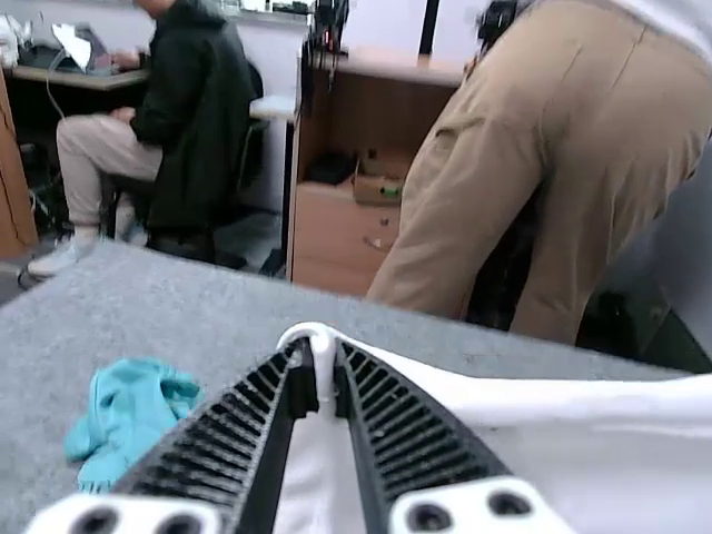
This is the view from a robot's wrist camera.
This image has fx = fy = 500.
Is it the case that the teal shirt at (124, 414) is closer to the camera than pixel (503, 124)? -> Yes
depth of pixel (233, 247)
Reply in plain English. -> It's about 1879 millimetres away.
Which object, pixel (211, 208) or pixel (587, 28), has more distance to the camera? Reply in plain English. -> Looks like pixel (211, 208).
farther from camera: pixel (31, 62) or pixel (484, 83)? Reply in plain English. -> Looks like pixel (31, 62).
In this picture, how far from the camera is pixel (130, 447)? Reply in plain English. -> Roughly 434 millimetres.
